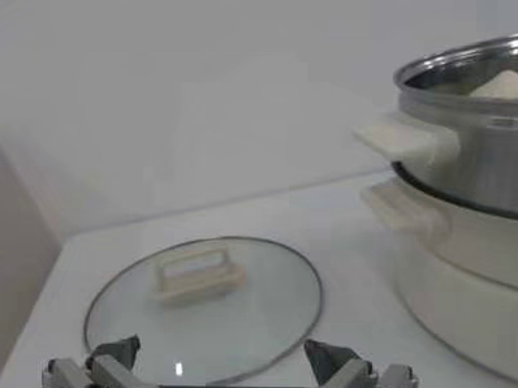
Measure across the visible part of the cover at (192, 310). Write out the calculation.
True span ≈ 27.9 cm
Opposite edges: (87, 310), (320, 310)
Span in pixels = 320 - 87 = 233 px
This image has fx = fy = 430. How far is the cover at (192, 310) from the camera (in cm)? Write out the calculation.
Depth = focal length * true span / span in pixels = 430 * 27.9 / 233 = 51.5 cm
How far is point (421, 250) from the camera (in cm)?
36.9
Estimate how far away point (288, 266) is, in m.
0.53
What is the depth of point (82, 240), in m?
0.72
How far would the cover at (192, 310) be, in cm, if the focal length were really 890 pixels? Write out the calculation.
Depth = focal length * true span / span in pixels = 890 * 27.9 / 233 = 106.6 cm
